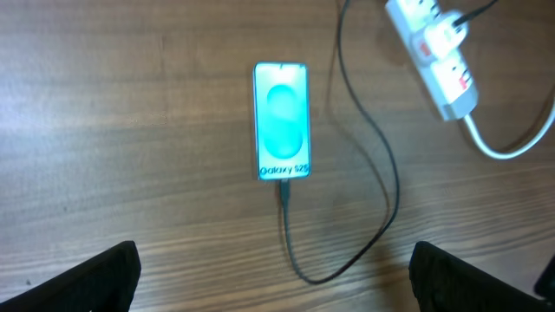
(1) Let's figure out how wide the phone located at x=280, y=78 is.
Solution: approx. 7.1 centimeters
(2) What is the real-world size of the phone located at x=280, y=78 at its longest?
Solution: approx. 14.6 centimeters
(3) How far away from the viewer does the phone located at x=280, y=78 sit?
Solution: approx. 35.3 centimeters
